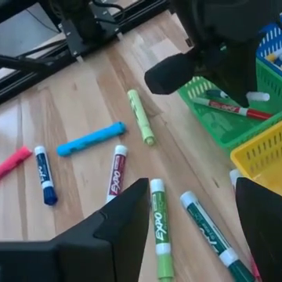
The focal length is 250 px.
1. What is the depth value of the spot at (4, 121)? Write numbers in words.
Fifty-eight centimetres
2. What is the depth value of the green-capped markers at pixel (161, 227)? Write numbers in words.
Twenty-nine centimetres
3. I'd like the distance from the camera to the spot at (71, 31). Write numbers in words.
Sixty-four centimetres
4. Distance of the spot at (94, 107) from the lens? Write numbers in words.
Forty-nine centimetres
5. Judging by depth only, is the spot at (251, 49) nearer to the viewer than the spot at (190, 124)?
Yes
